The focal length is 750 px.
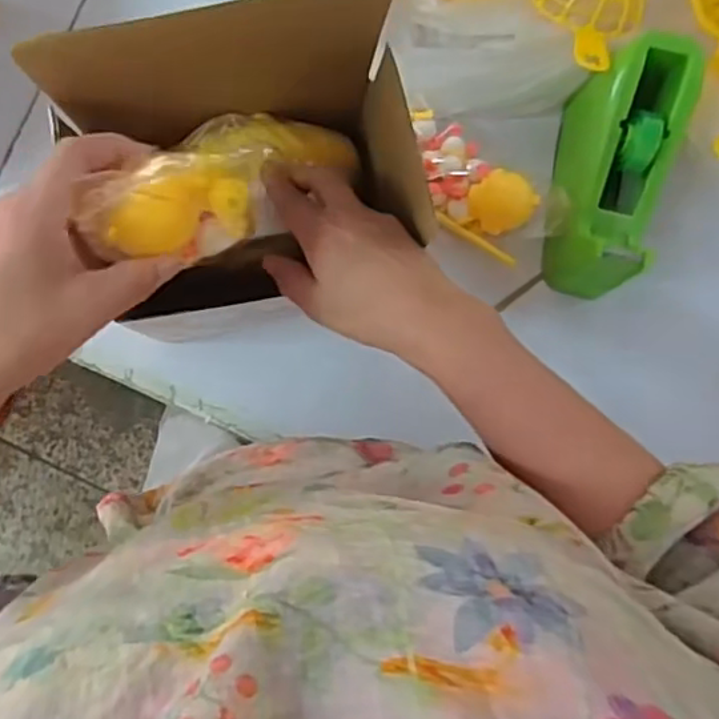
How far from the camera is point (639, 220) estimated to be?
0.64m

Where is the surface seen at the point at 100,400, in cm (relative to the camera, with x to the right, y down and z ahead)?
(-50.2, 7.2, 139.6)

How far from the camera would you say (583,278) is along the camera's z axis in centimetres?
63.4

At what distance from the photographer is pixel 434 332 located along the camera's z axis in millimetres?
405

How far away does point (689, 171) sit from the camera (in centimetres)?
68.6

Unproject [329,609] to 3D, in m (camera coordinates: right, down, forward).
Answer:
(-0.013, 0.080, 0.260)

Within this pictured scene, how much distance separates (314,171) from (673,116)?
1.056ft

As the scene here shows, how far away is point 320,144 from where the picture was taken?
1.678ft

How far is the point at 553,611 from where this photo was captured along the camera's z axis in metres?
0.26

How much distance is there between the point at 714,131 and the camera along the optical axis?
67.1 cm

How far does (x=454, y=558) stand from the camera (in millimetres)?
279

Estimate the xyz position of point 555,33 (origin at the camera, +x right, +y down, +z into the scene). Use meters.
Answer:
(0.156, -0.271, 0.620)

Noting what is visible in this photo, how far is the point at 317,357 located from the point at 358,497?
0.30 metres

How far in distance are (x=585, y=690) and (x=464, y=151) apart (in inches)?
20.01

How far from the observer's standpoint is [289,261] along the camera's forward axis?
1.611 feet
